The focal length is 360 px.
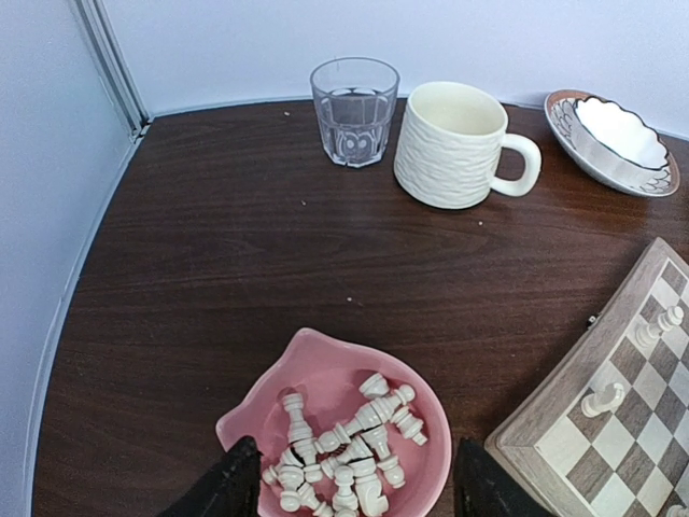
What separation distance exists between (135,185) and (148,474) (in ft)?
1.013

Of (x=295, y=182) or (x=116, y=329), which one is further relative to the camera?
(x=295, y=182)

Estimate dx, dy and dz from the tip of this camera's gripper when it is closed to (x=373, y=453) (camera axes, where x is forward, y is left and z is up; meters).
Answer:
(0.110, -0.010, -0.061)

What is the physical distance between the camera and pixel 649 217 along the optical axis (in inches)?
13.15

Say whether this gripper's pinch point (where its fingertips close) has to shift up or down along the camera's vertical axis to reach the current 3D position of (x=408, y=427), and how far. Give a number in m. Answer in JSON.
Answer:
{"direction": "down", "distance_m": 0.045}

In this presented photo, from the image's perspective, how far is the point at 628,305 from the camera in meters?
0.248

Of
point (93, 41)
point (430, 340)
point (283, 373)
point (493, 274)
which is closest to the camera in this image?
point (283, 373)

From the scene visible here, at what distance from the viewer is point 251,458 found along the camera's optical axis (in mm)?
86

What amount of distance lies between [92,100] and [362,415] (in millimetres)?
497

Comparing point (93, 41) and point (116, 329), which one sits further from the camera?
point (93, 41)

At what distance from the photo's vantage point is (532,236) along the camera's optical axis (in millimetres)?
316

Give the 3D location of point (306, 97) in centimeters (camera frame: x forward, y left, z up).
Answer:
(44.8, 6.5, 23.0)

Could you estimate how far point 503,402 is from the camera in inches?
9.33

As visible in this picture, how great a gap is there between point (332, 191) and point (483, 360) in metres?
0.208

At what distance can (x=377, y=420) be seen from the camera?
0.674ft

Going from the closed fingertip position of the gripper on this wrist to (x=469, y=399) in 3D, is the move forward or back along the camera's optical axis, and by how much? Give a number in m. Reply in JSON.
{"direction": "forward", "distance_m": 0.147}

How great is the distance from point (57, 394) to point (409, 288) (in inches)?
12.78

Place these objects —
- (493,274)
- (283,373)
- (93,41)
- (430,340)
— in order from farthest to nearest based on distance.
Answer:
(93,41)
(493,274)
(430,340)
(283,373)

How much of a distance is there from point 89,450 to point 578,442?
0.364 metres

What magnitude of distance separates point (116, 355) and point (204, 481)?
0.252 meters

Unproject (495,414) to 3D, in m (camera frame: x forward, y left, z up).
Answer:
(0.233, -0.101, -0.104)

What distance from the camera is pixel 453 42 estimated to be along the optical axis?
1.289 ft

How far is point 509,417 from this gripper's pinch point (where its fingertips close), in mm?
173

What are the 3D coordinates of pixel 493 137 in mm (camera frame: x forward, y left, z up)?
(267, -113, 107)

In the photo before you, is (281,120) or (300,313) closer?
(300,313)

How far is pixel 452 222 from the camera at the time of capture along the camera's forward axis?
12.77 inches

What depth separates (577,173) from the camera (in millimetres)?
367
